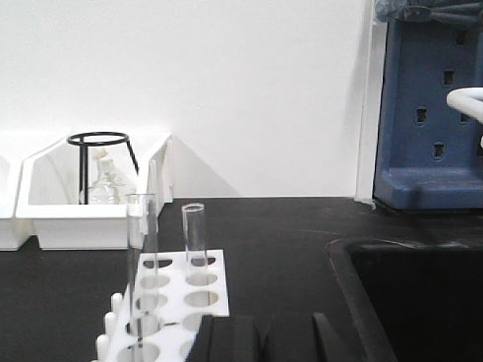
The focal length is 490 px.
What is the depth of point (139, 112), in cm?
78.3
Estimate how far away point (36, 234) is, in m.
0.616
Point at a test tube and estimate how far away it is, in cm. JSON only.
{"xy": [194, 213], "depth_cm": 33.2}
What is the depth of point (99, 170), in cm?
67.0
